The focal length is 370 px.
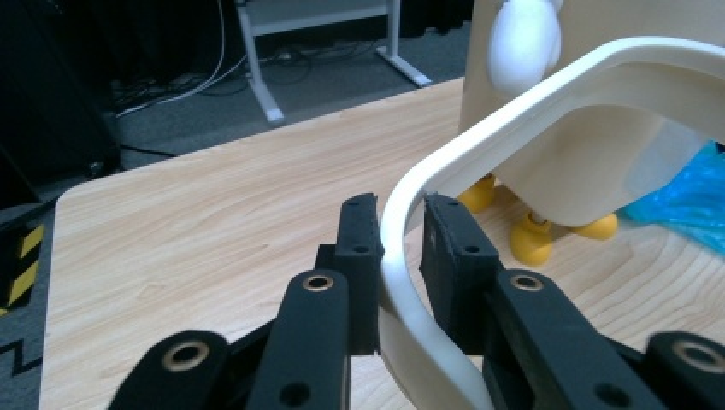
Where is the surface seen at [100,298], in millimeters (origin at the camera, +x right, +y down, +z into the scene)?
(-218, 76, 305)

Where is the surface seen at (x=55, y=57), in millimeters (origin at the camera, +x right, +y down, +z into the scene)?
(-893, -433, 1069)

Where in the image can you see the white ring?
[402,257]

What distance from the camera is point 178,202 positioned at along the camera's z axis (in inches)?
15.00

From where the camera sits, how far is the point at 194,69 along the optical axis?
186.4 centimetres

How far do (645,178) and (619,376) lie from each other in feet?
0.827

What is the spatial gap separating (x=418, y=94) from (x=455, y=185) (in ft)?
1.383

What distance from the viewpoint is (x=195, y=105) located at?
5.607ft

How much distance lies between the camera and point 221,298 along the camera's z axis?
0.306 m

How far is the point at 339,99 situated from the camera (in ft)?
5.675

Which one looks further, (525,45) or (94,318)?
(94,318)

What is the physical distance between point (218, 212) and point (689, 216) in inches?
17.91

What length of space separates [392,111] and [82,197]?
370 millimetres

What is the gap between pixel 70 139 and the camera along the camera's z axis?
1223mm

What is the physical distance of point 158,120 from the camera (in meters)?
1.619

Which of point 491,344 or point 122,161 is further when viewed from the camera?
point 122,161

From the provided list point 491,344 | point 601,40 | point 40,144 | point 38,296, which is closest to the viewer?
point 491,344

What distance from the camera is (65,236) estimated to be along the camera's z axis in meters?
0.350
